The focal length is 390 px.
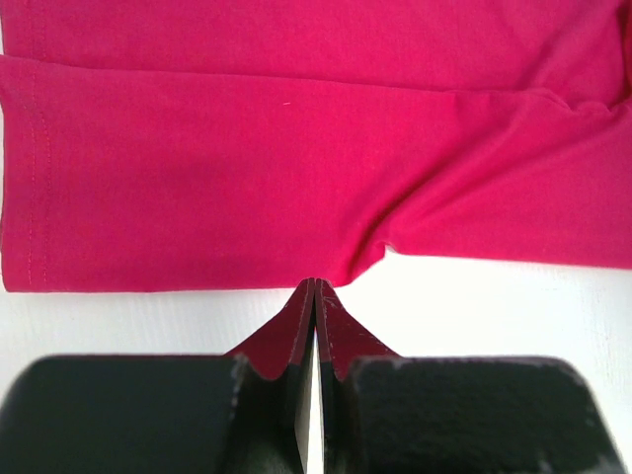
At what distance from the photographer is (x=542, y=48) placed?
0.807ft

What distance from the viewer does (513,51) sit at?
0.244 metres

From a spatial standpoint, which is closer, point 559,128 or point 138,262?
point 138,262

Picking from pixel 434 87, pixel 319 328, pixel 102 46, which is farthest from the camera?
pixel 434 87

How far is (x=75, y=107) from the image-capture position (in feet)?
0.694

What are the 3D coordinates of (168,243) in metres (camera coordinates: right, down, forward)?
(-0.086, 0.000, 0.222)

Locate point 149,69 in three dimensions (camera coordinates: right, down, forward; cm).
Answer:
(-9.5, -9.8, 21.6)

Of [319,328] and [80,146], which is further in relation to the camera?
[80,146]

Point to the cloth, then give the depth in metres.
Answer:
(248,168), 0.226 metres

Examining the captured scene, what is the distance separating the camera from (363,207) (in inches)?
9.31

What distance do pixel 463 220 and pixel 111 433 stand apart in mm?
242

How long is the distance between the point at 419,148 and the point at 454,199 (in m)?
0.039

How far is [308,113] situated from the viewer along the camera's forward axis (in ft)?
0.752

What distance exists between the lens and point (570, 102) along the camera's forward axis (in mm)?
249

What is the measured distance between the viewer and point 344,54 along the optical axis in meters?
0.231

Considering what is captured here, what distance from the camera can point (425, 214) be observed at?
242 mm

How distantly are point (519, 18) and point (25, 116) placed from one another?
0.299m

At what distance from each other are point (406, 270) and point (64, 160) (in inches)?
8.16
